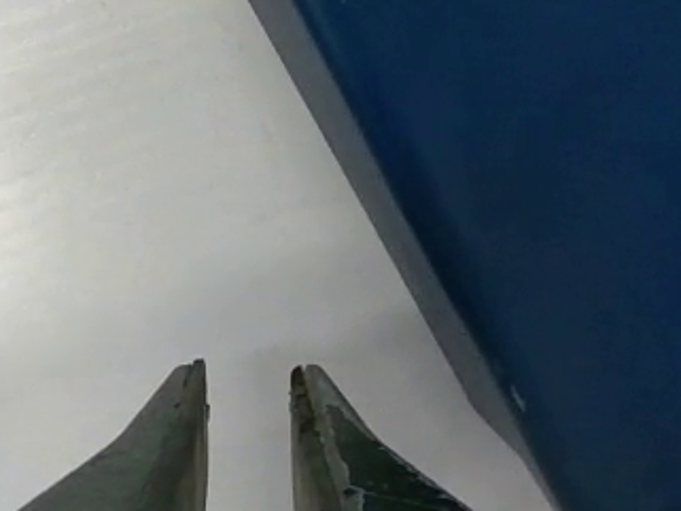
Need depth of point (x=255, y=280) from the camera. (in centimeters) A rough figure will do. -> Approximately 18 centimeters
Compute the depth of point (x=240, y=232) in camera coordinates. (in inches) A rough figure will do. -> Approximately 7 inches
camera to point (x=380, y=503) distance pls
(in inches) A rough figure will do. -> Approximately 3 inches
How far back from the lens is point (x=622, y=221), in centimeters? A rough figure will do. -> Approximately 13 centimeters
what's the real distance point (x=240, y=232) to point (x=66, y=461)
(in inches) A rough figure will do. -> Approximately 2 inches
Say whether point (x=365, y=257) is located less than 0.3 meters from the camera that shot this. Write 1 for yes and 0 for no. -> 1
